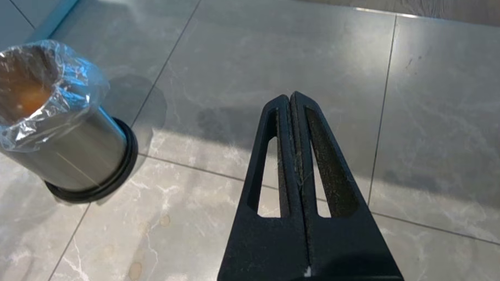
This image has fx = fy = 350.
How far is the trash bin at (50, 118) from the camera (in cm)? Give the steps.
Actual size ≈ 22.6 cm
Edges: (24, 166), (83, 59)
Apparent size = sqrt((83 - 24)^2 + (166 - 59)^2) = 122 px
Distance = focal length * actual size / apparent size = 350 * 22.6 / 122 = 64.8 cm
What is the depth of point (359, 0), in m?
1.035
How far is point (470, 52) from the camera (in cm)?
90.4
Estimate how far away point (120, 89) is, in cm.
94.0
